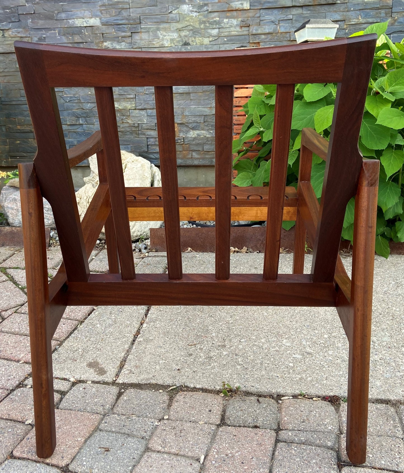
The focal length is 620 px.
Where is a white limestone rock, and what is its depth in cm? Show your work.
Position in the image: (131, 179)
Endpoints: (84, 180), (160, 186)
Size in the image = √((160 − 84)² + (186 − 180)²) = 76 px
Real size ≈ 36.7 cm
Depth = focal length × real size ÷ size in the image = 620 × 36.7 ÷ 76 = 299.4 cm
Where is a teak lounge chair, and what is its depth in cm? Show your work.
Position in the image: (174, 200)
Endpoints: (21, 190), (375, 203)
Size in the image = √((375 − 21)² + (203 − 190)²) = 354 px
Real size ≈ 67.2 cm
Depth = focal length × real size ÷ size in the image = 620 × 67.2 ÷ 354 = 117.7 cm
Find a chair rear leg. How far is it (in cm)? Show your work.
Position in the image: (360, 310)
Endpoints: (356, 462), (367, 162)
Size in the image = √((367 − 356)² + (462 − 162)²) = 300 px
Real size ≈ 56.6 cm
Depth = focal length × real size ÷ size in the image = 620 × 56.6 ÷ 300 = 117.0 cm
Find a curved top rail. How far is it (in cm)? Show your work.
Position in the image: (192, 65)
Endpoints: (17, 54), (373, 40)
Size in the image = √((373 − 17)² + (54 − 40)²) = 356 px
Real size ≈ 61.7 cm
Depth = focal length × real size ÷ size in the image = 620 × 61.7 ÷ 356 = 107.5 cm
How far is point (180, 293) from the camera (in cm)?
128.6
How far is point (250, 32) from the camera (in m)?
3.352
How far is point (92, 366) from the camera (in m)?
1.577
